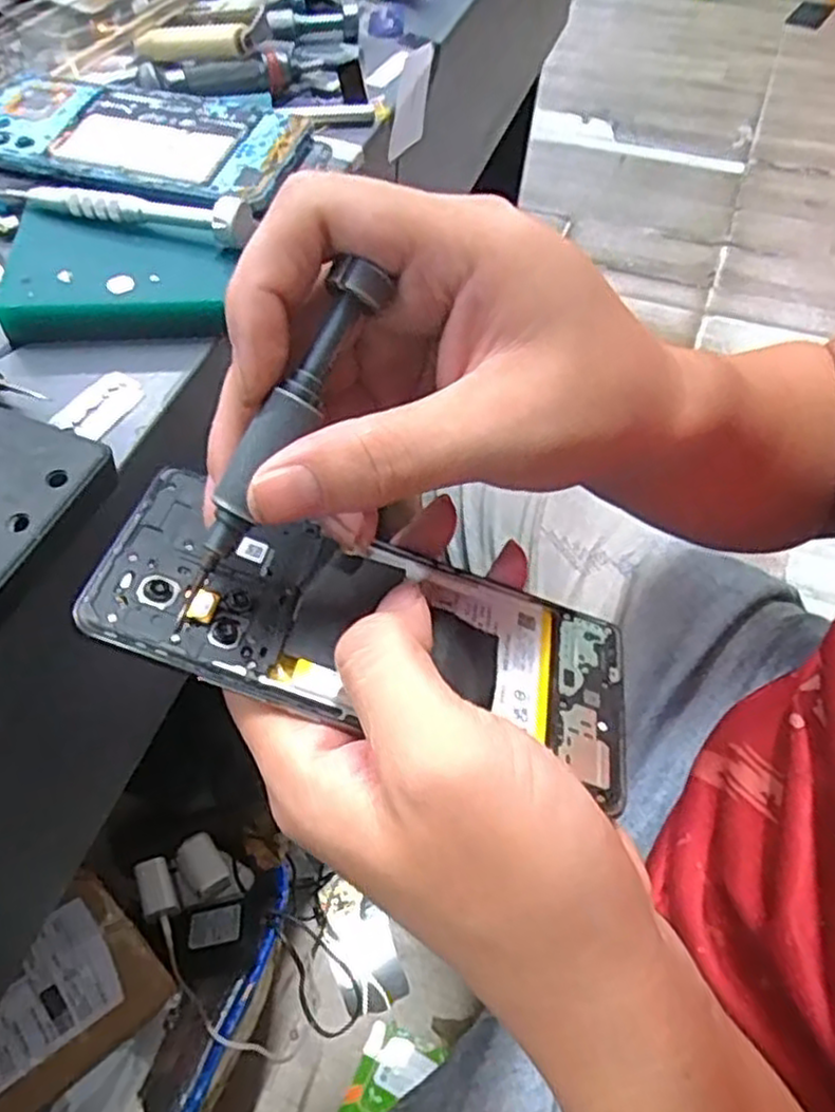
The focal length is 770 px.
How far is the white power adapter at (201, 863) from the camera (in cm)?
65.6
